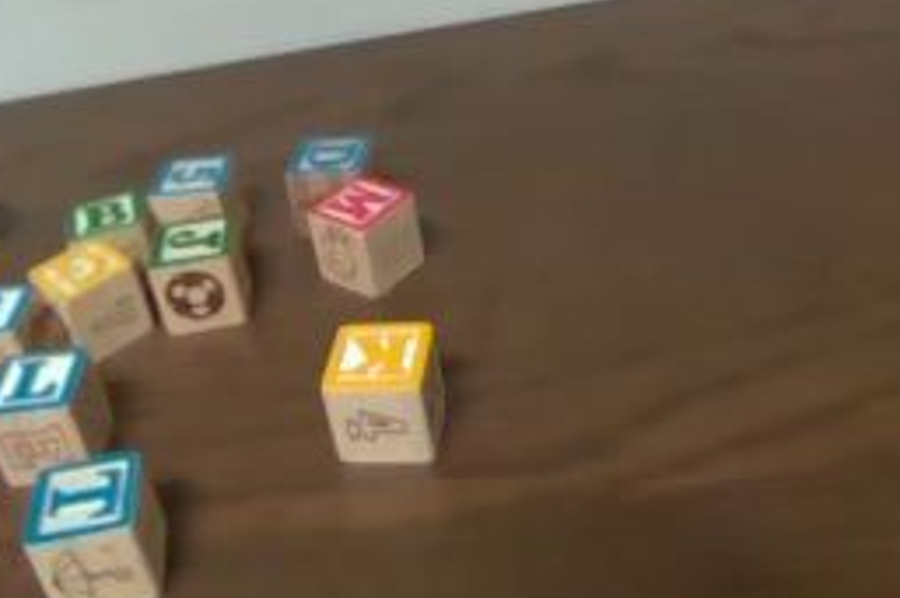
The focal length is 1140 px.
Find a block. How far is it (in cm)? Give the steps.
Location: (96, 529)
Opposite edges: (26, 555), (161, 519)
Apparent span = √((161 − 26)² + (555 − 519)²) = 140 px
Actual span ≈ 3.6 cm
Distance from the camera = focal length × actual span ÷ apparent span = 1140 × 3.6 ÷ 140 = 29.3 cm
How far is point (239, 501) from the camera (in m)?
0.34
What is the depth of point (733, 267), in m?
0.40
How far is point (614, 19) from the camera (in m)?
0.59
